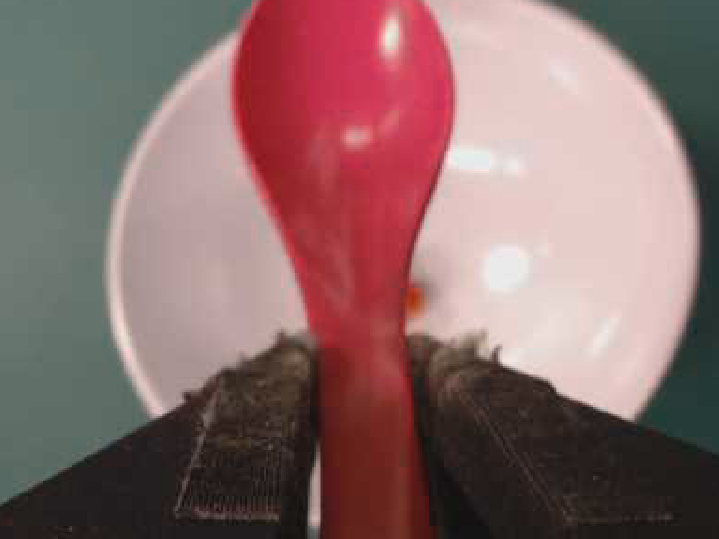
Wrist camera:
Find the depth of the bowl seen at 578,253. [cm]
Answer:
35.2
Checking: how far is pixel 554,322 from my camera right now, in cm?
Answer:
34.9
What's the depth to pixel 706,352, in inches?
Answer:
14.3
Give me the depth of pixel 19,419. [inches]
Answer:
15.4
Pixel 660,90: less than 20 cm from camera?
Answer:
no
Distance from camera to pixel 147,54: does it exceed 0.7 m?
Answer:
no
